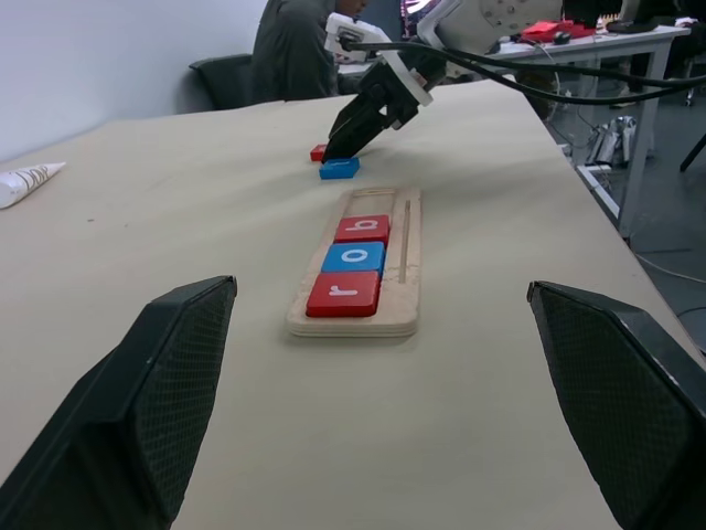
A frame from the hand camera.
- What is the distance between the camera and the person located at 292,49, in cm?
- 90.7 cm.
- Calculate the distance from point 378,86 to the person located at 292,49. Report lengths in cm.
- 64.2 cm.
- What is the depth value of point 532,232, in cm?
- 25.2 cm.
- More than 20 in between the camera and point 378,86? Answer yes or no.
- No.
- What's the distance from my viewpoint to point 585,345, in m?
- 0.079 m.
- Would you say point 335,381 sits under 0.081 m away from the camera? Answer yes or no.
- No.
